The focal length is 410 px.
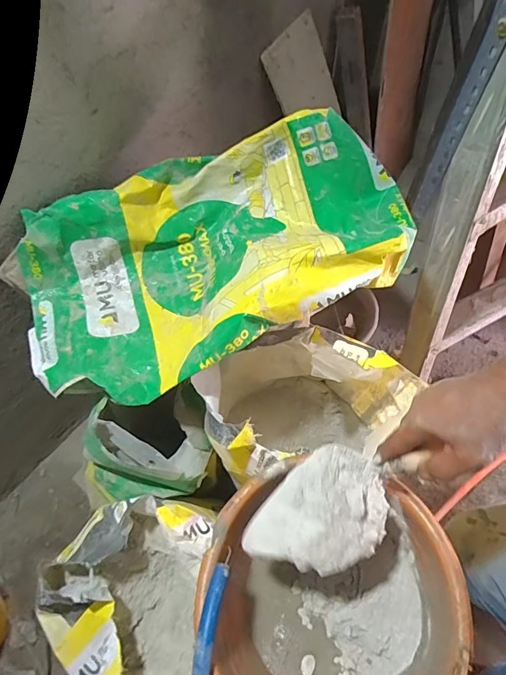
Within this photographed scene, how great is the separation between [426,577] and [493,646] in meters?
0.787

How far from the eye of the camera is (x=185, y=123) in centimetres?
81.3

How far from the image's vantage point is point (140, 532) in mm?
643

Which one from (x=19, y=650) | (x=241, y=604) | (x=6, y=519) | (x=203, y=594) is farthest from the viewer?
(x=6, y=519)

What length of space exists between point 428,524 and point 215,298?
405 mm

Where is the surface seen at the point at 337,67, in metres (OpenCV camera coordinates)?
(0.199, -0.634, 0.971)

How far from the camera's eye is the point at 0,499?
44.18 inches

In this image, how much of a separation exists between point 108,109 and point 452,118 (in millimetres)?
527

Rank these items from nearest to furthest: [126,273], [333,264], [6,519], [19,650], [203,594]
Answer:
1. [203,594]
2. [333,264]
3. [126,273]
4. [19,650]
5. [6,519]

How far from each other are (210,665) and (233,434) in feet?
0.899

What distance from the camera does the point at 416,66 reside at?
1.232m

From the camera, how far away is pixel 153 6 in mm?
622

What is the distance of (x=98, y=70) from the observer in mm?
611

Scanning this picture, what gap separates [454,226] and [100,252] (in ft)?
1.962

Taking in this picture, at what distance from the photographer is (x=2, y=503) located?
1.127 m

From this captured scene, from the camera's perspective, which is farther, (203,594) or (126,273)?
(126,273)

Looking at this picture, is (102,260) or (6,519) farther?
(6,519)

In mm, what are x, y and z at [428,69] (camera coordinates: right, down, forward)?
(538, -819, 1267)

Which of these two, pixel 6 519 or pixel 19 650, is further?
pixel 6 519

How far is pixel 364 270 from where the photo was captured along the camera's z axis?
1.914 feet

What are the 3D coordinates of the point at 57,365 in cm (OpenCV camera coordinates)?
(-29.0, 4.2, 61.6)

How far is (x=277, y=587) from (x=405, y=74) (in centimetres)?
136.8

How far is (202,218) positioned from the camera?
74.4 cm
